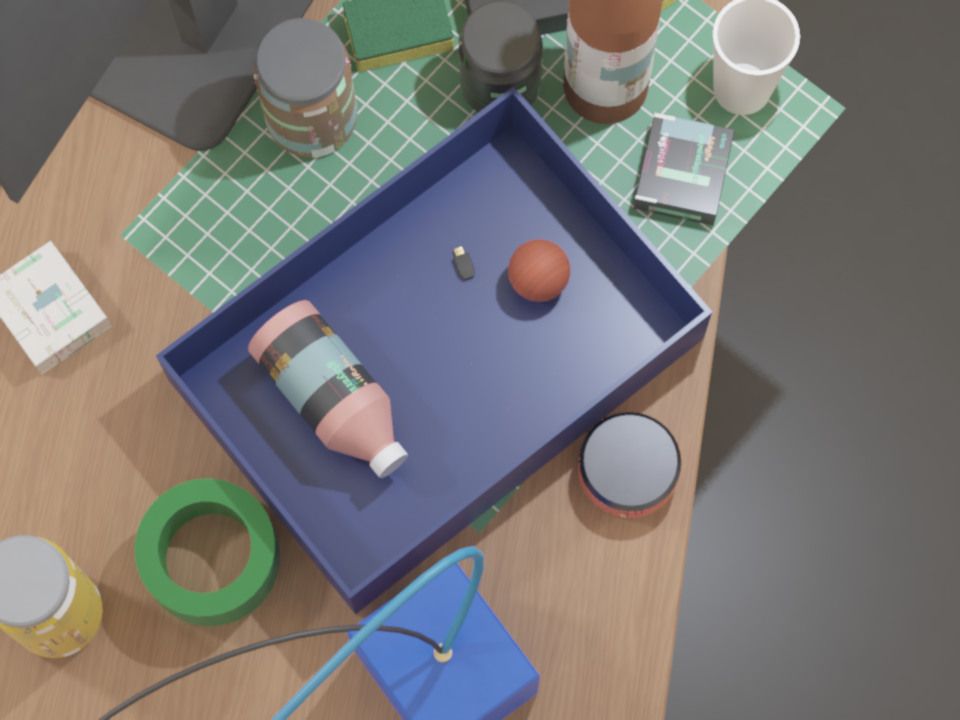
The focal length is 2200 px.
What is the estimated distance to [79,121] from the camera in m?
1.948

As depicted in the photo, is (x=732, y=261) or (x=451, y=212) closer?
(x=451, y=212)

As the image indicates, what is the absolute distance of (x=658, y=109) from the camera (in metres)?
1.947

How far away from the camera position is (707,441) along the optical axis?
258.8 cm

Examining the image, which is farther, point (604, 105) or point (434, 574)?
point (604, 105)

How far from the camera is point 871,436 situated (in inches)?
101.89

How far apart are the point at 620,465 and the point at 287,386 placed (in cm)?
28.4

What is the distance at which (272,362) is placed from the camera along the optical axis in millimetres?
1824

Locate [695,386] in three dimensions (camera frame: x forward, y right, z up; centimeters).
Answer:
(187.4, 18.4, -2.3)

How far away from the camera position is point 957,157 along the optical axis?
105.81 inches

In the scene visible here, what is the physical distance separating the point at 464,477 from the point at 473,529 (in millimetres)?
45

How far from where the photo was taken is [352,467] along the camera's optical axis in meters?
1.853

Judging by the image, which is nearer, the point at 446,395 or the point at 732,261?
the point at 446,395

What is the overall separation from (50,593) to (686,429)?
549 mm

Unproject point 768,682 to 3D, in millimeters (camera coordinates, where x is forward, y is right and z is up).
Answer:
(2506, 329, -368)

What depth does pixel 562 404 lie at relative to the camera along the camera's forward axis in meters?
1.867

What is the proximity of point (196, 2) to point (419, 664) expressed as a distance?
0.596 metres

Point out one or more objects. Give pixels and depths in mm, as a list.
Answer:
- sponge (396,30): 1938 mm
- jar (46,598): 1677 mm
